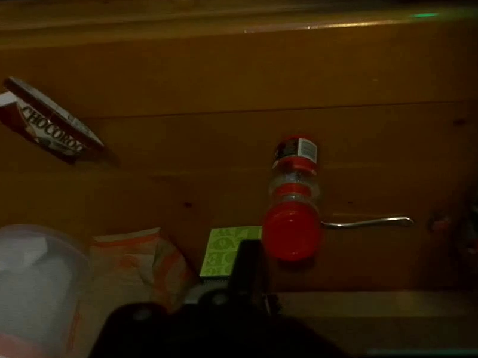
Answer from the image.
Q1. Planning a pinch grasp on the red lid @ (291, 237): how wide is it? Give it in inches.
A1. ~2.0 in

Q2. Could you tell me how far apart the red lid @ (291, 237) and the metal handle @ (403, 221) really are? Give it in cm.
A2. ~22.0 cm

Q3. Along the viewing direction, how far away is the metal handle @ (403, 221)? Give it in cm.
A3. ~54.7 cm

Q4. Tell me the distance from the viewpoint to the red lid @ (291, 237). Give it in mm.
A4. ~376 mm

